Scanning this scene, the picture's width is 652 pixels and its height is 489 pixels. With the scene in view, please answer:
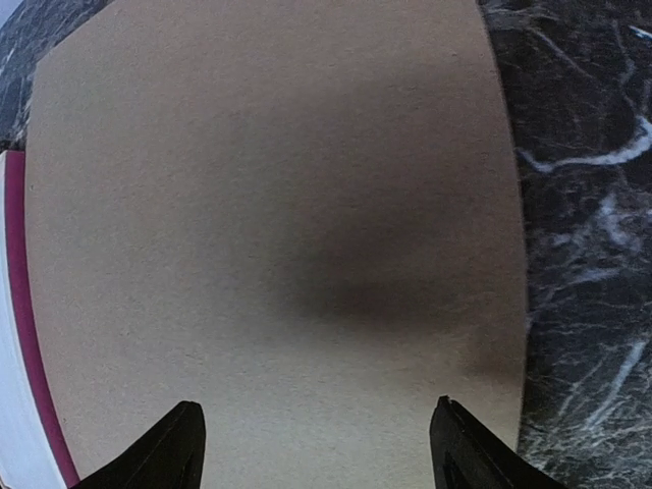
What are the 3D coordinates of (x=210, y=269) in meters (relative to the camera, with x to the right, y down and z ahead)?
(-0.046, 0.011, 0.147)

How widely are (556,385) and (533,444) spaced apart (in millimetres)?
27

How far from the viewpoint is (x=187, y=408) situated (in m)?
0.087

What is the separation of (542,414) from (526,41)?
0.466 feet

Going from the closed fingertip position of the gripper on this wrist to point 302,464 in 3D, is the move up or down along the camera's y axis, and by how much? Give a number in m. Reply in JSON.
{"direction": "down", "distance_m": 0.047}

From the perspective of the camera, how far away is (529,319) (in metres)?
0.106

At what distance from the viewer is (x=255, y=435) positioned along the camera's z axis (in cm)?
14.4

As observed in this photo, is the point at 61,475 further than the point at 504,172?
Yes

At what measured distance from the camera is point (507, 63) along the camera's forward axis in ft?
0.340

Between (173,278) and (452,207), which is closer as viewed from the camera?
(452,207)

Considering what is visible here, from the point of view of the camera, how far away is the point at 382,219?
0.122 metres

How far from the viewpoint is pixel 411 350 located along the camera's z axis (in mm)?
120

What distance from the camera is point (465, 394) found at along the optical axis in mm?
114

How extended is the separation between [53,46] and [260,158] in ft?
0.802

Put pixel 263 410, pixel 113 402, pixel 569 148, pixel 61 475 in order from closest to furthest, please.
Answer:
pixel 569 148
pixel 263 410
pixel 113 402
pixel 61 475

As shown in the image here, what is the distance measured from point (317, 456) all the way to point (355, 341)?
59 mm

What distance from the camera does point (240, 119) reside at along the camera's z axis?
14.0cm

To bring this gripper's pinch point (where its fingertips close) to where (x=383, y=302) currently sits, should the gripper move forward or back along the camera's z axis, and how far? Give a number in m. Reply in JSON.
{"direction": "forward", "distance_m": 0.029}

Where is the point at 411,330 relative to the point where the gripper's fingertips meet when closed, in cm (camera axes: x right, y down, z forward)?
(3.4, -2.1, 2.6)

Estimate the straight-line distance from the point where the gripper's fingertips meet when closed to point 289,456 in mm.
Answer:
64

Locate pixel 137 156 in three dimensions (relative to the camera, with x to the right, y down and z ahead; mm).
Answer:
(-93, -46, 160)

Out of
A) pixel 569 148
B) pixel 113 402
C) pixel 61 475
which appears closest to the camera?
pixel 569 148

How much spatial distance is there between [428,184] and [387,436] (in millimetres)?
98

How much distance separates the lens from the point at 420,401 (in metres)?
0.119

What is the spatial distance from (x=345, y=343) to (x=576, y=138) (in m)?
0.116

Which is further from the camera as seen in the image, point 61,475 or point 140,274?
point 61,475

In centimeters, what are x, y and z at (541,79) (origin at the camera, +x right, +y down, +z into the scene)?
(8.2, -6.1, 10.0)
